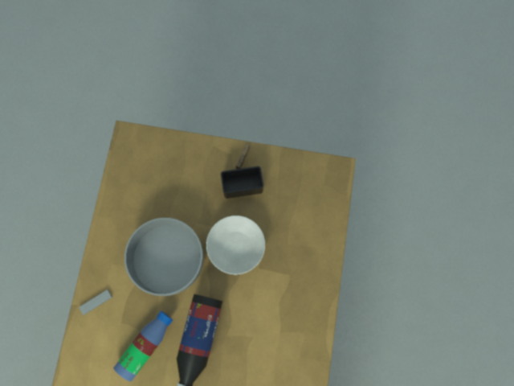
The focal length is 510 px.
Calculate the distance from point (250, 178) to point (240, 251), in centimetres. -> 15
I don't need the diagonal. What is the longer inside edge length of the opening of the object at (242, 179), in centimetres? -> 8
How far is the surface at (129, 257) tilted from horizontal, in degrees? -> 86
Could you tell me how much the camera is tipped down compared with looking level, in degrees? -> 77
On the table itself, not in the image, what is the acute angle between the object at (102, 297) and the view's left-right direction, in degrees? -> 33
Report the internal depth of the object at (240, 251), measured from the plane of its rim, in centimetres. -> 4
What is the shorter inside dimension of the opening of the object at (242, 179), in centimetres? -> 4
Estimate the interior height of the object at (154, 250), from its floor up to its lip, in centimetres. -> 5
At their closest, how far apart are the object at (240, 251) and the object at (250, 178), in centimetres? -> 5
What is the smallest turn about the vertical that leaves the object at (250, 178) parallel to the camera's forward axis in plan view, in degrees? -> 79
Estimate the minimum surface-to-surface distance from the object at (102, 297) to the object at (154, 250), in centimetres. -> 6
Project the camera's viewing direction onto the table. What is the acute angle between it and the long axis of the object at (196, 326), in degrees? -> 11
